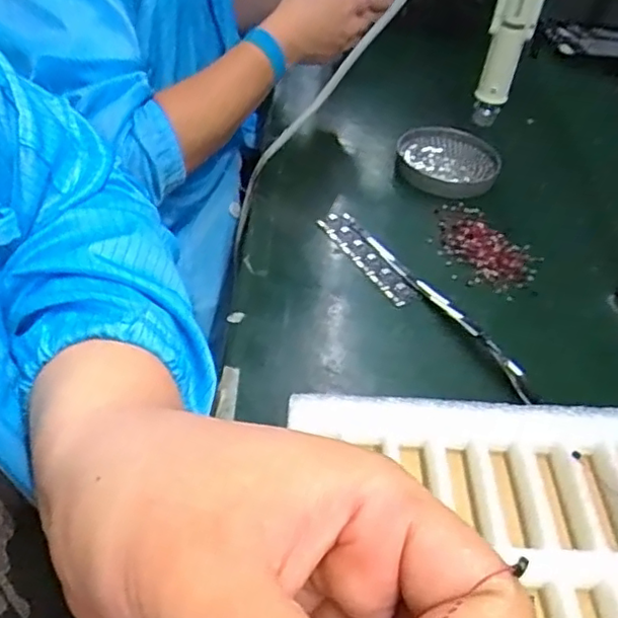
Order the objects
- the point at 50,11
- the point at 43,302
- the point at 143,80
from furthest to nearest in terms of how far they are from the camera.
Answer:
1. the point at 143,80
2. the point at 50,11
3. the point at 43,302

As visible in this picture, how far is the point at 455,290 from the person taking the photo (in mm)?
601

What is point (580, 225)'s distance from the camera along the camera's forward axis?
0.731 m

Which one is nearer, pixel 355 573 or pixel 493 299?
pixel 355 573

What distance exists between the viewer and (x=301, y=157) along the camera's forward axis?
29.50 inches

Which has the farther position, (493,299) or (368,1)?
(368,1)

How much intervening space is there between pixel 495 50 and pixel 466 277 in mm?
295

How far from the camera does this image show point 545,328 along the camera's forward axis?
59.2cm

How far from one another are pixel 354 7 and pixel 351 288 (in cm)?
35.5

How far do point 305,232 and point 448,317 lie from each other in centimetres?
16.9

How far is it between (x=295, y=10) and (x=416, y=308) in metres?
0.426

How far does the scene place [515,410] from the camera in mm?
371

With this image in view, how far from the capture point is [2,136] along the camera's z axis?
0.262m

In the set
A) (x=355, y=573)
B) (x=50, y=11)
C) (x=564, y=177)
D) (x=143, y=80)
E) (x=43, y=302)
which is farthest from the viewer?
(x=564, y=177)

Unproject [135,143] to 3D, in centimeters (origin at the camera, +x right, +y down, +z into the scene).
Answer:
(-16.0, -15.3, 58.6)

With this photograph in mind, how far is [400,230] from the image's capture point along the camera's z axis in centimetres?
64.3

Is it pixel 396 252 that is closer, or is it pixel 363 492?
pixel 363 492

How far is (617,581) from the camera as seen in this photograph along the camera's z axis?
0.993ft

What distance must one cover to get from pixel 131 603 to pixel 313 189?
58.6 cm

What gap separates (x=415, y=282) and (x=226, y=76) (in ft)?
1.030

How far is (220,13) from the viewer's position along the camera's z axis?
28.92 inches

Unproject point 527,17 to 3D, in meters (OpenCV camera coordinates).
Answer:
(0.231, -0.308, 0.671)

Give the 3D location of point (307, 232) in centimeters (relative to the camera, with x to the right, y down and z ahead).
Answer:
(-0.1, -7.5, 62.7)
